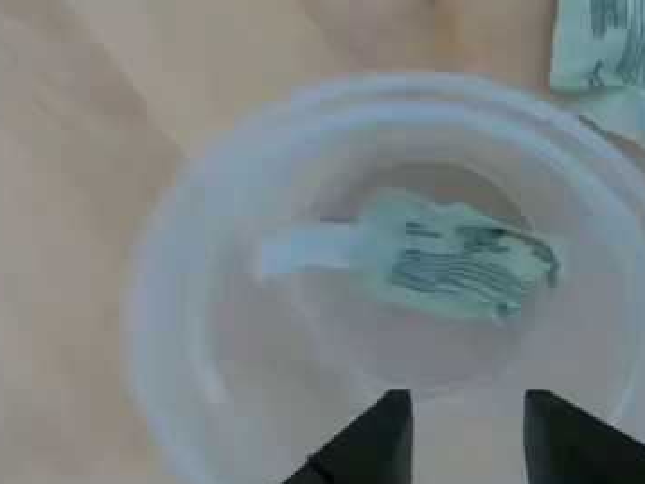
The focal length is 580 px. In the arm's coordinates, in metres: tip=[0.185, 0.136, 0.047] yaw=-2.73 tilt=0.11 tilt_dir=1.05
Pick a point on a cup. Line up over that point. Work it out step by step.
Cup: pixel (415, 319)
Where the gripper would land: (466, 307)
Offset right in the image ≈ -0.014 m
Offset up in the image ≈ -0.006 m
Image right, in the arm's axes = (cos(yaw), sin(yaw)) = (cos(-2.73), sin(-2.73)) = (-0.916, -0.400)
Image up, in the arm's axes = (-sin(yaw), cos(yaw)) = (0.400, -0.916)
Move = offset right * image right + offset up * image up = -0.014 * (-0.916, -0.400) + (-0.006) * (0.400, -0.916) = (0.010, 0.011) m
Goal = tip + move = (0.185, 0.136) + (0.010, 0.011) = (0.195, 0.147) m
Length of the move = sqrt(0.010^2 + 0.011^2) = 0.015 m
Lined up before the move (within 0.02 m)? 0.015 < 0.02, so yes
